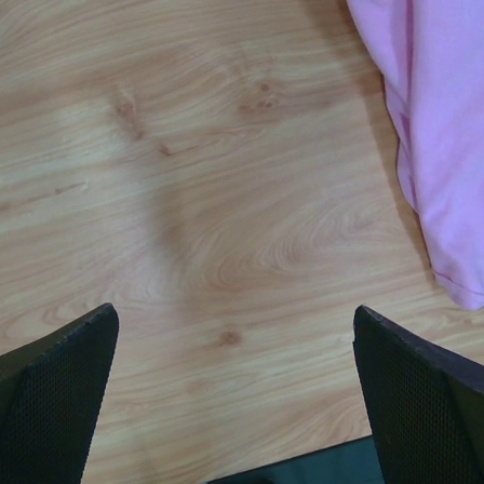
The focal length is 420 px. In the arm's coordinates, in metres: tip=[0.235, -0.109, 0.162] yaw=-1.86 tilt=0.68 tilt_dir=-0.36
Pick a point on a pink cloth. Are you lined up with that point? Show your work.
Pink cloth: pixel (479, 71)
Going straight down, the gripper lands at: (222, 251)
Offset right in the image ≈ 0.148 m
Offset up in the image ≈ 0.113 m
Image right, in the arm's axes = (cos(yaw), sin(yaw)) = (cos(-1.86), sin(-1.86)) = (-0.285, -0.958)
Image up, in the arm's axes = (-sin(yaw), cos(yaw)) = (0.958, -0.285)
Move = offset right · image right + offset up · image up = 0.148 · (-0.285, -0.958) + 0.113 · (0.958, -0.285) = (0.066, -0.174) m
Goal = tip + move = (0.235, -0.109) + (0.066, -0.174) = (0.301, -0.283) m
Length of the move = √(0.066² + (-0.174)²) = 0.186 m
Lined up (within 0.02 m)? 0.186 ≥ 0.02, so no
